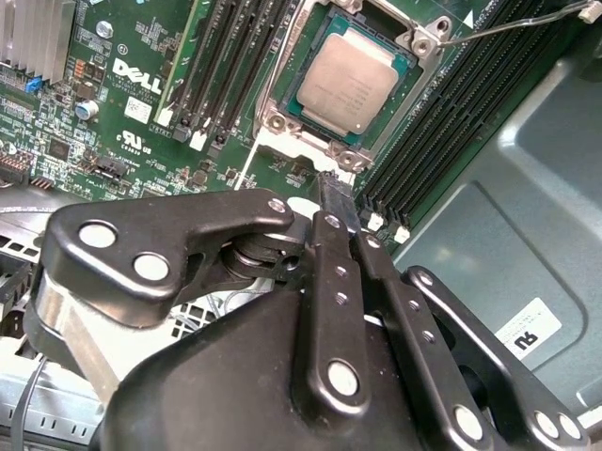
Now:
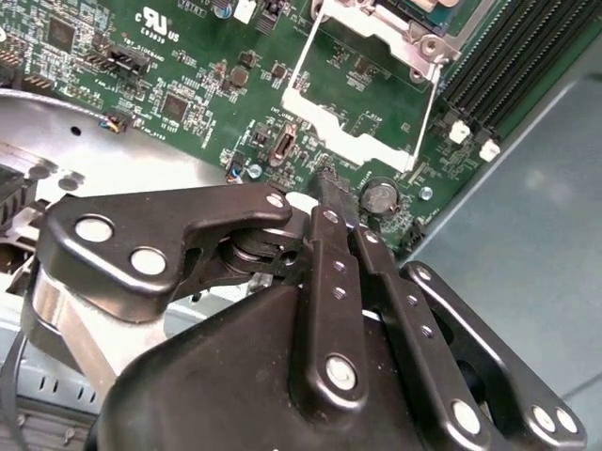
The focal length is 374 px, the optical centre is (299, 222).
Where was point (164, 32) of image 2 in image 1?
[139, 147]
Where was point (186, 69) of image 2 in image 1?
[158, 173]
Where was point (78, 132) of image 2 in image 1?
hidden
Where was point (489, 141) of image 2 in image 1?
[401, 228]
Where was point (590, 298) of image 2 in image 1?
hidden
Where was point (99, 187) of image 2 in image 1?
hidden
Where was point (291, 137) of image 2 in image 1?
hidden
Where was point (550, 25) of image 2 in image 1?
[441, 144]
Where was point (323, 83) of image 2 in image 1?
[266, 182]
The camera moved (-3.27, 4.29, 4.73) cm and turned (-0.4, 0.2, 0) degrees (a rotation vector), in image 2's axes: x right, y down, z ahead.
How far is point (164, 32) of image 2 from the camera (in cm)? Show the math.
Same point in image 1: (139, 147)
Lens distortion: small
Without the rotation = (139, 147) rotated by (0.4, -0.2, 0) degrees = (137, 144)
Parallax in y = 144 - 32 = 112 px
Pixels from centre = 144 - 222 = -78 px
Depth = (focal length · move down - pixels from centre · move ahead) / parallax = (374 · 4.29 - (-78) · 4.73) / 112 = (1604.46 - (-368.94)) / 112 = 1973.4 / 112 = 17.6 cm
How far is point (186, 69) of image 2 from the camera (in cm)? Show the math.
Same point in image 1: (158, 173)
Lens distortion: small
Without the rotation = (158, 173) rotated by (0.4, -0.2, 0) degrees = (156, 170)
Parallax in y = 170 - 69 = 101 px
Pixels from centre = 170 - 222 = -52 px
Depth = (focal length · move down - pixels from centre · move ahead) / parallax = (374 · 4.29 - (-52) · 4.73) / 101 = (1604.46 - (-245.96)) / 101 = 1850.42 / 101 = 18.3 cm
